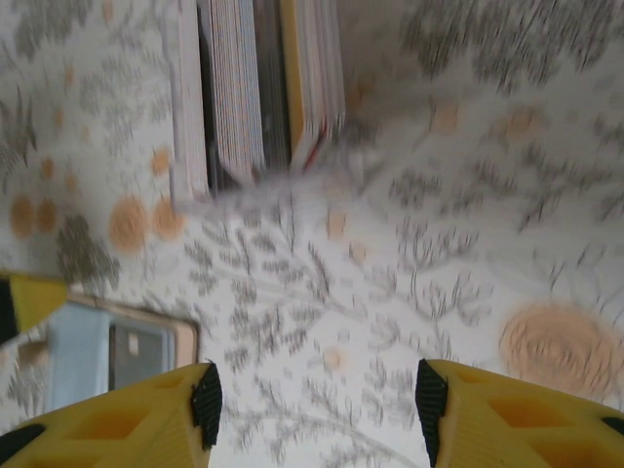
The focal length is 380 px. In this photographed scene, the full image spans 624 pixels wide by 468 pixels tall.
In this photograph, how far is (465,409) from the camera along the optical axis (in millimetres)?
66

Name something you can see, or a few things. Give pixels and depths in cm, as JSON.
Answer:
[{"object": "card holder", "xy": [118, 352], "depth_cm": 25.1}, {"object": "cards", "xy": [258, 88], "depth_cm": 13.5}]

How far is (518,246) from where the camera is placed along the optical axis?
15.2 cm

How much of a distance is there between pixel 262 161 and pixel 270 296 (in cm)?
9.4

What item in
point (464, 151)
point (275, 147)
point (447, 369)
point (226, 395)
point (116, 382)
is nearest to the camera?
point (447, 369)

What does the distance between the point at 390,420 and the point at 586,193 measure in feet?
0.415

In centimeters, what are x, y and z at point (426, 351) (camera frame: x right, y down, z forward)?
(4.9, 5.2, 16.8)

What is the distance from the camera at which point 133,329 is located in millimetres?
244

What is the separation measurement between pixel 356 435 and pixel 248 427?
0.218 ft

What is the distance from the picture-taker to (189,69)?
0.151m

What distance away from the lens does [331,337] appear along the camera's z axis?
0.190 m

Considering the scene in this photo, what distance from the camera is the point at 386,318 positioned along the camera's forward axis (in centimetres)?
17.7

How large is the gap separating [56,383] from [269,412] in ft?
0.621

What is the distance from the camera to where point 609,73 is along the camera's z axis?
5.46 inches

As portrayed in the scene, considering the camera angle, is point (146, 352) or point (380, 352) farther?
point (146, 352)

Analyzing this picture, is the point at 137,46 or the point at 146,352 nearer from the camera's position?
the point at 146,352

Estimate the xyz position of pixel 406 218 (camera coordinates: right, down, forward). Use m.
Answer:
(0.042, -0.007, 0.174)

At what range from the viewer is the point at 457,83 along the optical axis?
16.4 cm
